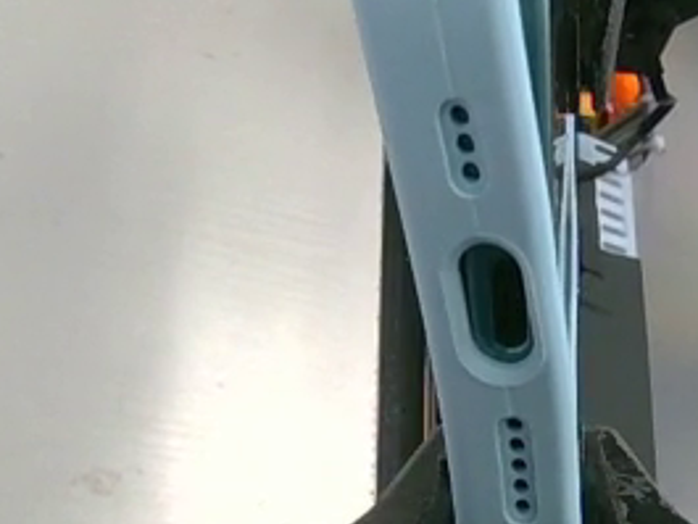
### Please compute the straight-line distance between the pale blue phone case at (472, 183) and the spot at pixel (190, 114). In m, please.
approx 0.415 metres

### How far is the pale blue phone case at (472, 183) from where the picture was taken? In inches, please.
It's roughly 3.2 inches from the lens.

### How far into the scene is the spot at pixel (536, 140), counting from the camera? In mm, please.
Maybe 80 millimetres.

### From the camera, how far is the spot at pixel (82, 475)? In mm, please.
I'd say 400 millimetres.

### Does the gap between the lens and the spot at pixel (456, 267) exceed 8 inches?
No

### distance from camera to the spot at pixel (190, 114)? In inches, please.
19.1 inches from the camera.

